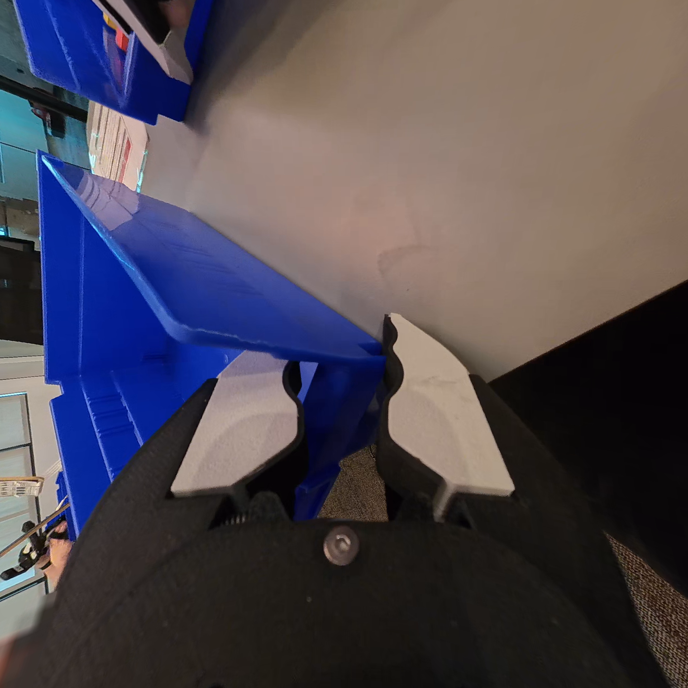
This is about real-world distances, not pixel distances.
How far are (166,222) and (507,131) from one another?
184 mm

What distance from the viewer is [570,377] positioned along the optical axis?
107mm

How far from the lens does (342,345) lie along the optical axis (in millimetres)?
106

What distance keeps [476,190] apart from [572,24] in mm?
53

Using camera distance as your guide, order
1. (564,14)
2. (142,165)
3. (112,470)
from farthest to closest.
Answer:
(142,165), (112,470), (564,14)

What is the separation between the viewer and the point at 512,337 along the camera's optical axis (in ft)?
0.363

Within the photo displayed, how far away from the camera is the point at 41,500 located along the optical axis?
3193 millimetres

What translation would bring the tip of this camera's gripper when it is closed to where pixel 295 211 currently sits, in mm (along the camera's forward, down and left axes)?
(43, -75, 31)

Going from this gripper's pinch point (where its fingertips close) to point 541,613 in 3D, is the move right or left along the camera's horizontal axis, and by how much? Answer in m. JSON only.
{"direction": "right", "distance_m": 0.029}

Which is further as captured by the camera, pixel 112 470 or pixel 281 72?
pixel 112 470

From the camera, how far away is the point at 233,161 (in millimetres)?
229

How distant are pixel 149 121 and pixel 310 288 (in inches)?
9.34

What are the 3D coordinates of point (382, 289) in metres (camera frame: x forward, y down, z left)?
(0.147, -0.028, -0.020)

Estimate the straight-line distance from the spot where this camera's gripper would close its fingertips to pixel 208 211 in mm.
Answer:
203

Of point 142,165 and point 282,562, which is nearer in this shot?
point 282,562

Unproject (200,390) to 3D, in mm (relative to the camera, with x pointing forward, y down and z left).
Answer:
(86, 14, 43)

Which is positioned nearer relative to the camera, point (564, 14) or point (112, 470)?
point (564, 14)

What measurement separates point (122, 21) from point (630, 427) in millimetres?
394

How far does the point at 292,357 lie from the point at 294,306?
51 mm

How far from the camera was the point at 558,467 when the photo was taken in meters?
0.065

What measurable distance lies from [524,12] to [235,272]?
14.8cm

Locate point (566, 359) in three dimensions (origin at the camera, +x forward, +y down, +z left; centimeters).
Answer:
(13.0, 0.7, -10.0)

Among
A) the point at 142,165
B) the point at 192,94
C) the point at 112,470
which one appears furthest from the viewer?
the point at 142,165

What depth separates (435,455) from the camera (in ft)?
0.222

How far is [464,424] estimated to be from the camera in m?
0.075

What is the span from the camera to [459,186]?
4.73 inches

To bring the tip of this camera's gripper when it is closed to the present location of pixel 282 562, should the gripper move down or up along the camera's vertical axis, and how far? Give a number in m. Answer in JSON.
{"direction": "down", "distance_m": 0.046}
